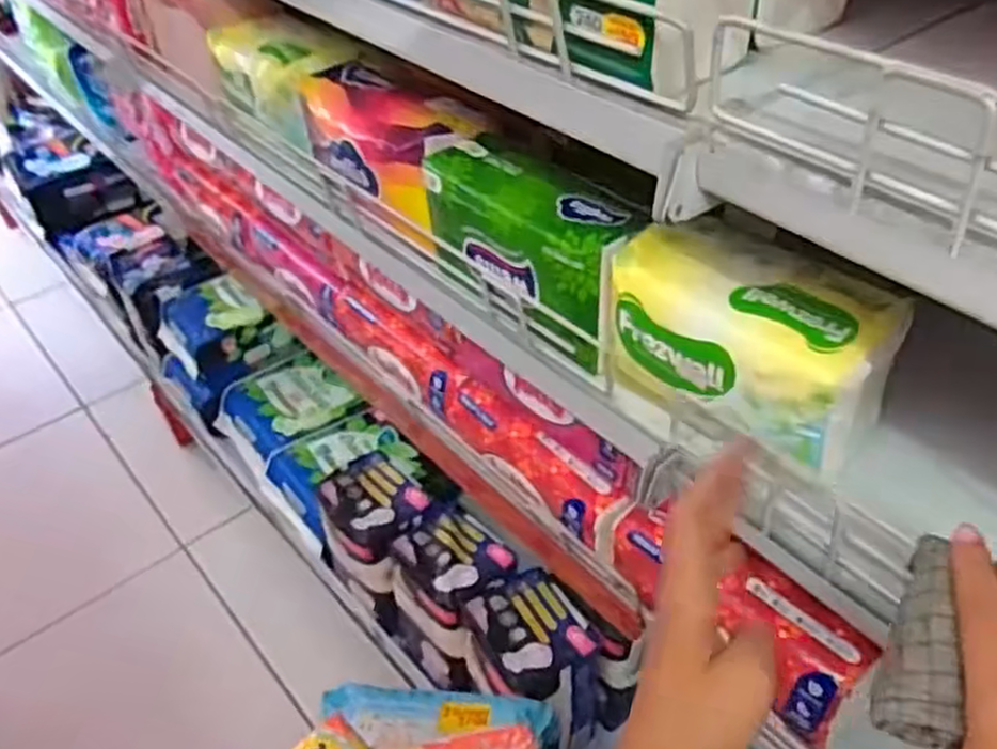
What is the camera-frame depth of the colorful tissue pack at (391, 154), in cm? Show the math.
Edges: (323, 71), (474, 138)
Physical span across the view ≈ 13.2 cm
Apparent span = √((474 - 323)² + (138 - 71)²) = 165 px
Focal length ≈ 830 px
Depth = focal length · physical span / apparent span = 830 · 13.2 / 165 = 66.4 cm
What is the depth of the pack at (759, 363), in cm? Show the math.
Edges: (609, 277), (883, 395)
Physical span across the view ≈ 17.0 cm
Apparent span = √((883 - 609)² + (395 - 277)²) = 298 px
Depth = focal length · physical span / apparent span = 830 · 17.0 / 298 = 47.3 cm
